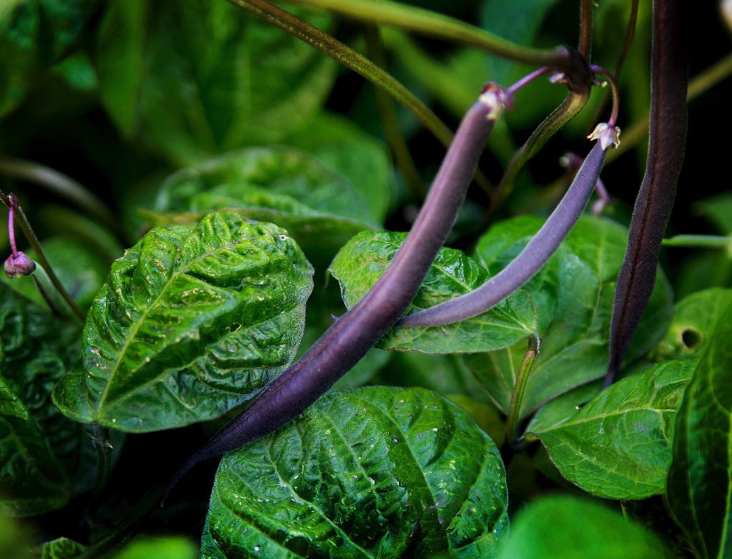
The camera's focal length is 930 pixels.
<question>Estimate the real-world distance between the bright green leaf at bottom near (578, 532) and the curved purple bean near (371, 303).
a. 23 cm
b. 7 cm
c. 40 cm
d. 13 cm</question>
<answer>b.</answer>
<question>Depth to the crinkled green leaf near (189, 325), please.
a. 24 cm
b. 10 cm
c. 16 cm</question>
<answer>a.</answer>
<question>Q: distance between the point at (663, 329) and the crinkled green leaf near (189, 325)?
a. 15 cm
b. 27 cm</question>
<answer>a.</answer>
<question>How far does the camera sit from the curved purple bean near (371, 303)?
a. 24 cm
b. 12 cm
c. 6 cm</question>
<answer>a.</answer>
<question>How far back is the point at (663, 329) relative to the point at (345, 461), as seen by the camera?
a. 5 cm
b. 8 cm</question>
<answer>a.</answer>
